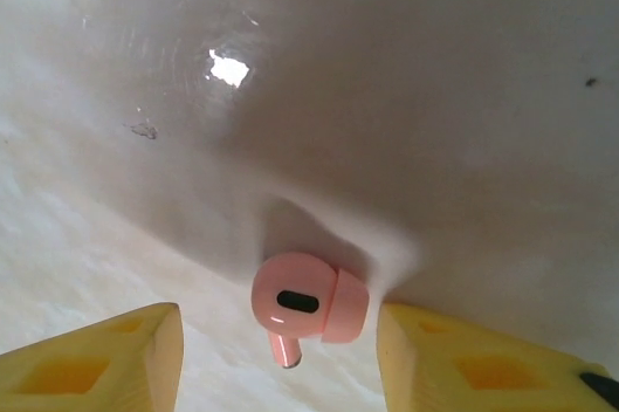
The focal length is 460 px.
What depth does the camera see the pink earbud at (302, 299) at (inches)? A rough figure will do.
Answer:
3 inches.
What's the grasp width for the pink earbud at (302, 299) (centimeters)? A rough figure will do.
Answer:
2 centimeters.
